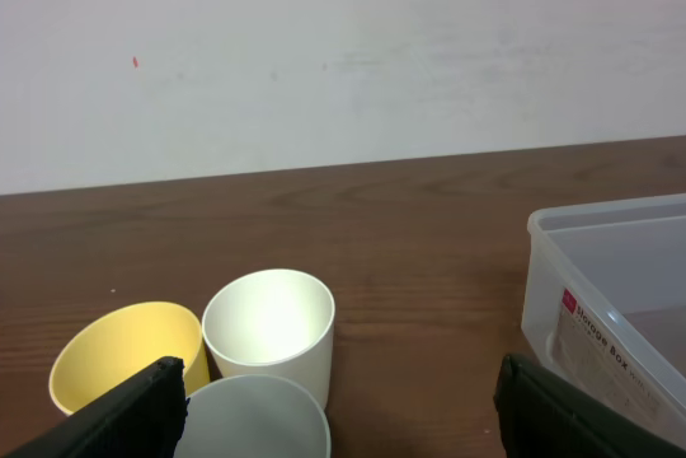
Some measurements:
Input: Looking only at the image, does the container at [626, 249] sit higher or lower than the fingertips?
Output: higher
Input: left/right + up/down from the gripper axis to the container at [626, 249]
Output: right by 8.2 in; down by 2.7 in
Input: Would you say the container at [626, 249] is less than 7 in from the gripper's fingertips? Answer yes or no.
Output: no
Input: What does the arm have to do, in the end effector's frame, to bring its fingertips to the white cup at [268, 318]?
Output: left by 1.7 in; down by 4.0 in; forward by 5.9 in
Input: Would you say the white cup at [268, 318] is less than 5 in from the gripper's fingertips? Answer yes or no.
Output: no
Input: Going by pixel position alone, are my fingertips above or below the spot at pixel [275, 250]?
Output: below
